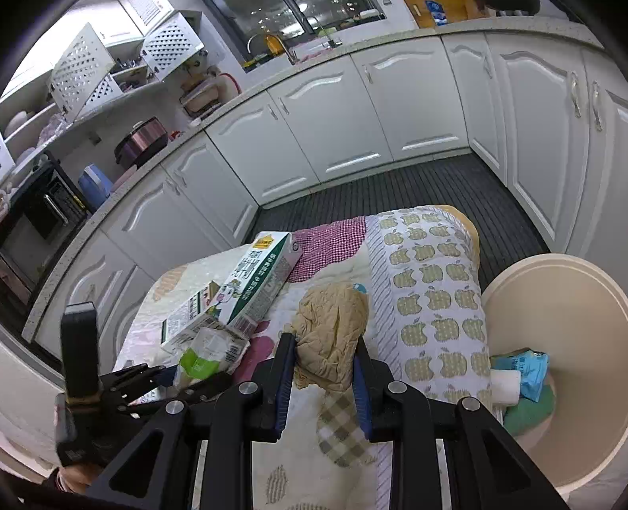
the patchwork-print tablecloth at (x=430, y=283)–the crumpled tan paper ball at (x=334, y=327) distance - 10.6 centimetres
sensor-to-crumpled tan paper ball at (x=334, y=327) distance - 11.3 centimetres
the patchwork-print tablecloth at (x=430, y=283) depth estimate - 17.9 centimetres
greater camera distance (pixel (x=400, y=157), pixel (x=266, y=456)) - pixel (x=400, y=157)
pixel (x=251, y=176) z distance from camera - 146.7 centimetres
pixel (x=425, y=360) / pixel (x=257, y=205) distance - 160.2 centimetres
